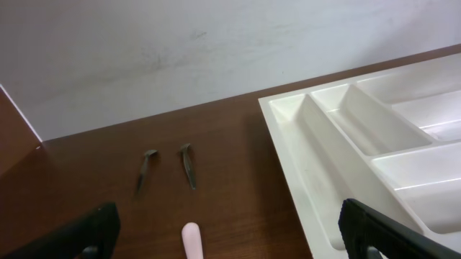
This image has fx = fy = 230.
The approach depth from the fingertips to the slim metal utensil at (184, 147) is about 325 millimetres.
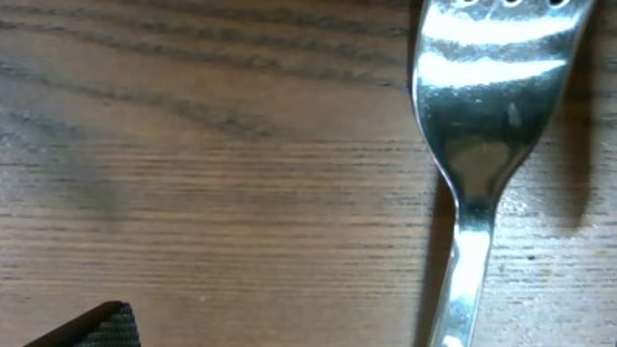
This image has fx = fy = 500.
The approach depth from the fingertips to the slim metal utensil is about 9 millimetres.
